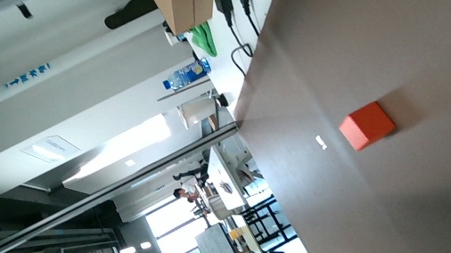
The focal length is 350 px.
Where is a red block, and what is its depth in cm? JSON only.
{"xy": [368, 125], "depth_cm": 50.0}
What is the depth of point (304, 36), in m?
0.607
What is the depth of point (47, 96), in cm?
251.8
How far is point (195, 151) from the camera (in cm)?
139.1
